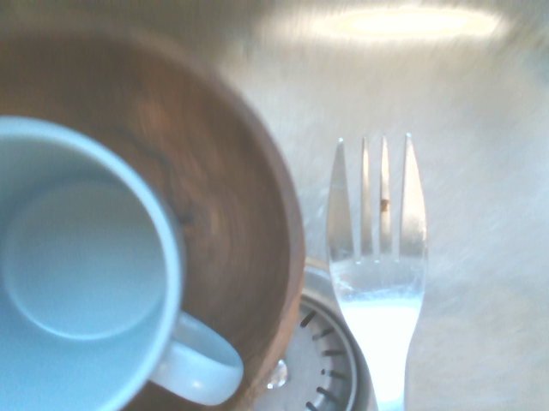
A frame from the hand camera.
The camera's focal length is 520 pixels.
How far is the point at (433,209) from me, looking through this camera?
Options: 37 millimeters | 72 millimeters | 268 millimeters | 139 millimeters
268 millimeters
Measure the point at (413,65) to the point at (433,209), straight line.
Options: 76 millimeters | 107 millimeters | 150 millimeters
76 millimeters
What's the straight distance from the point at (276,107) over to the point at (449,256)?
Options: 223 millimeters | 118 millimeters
118 millimeters
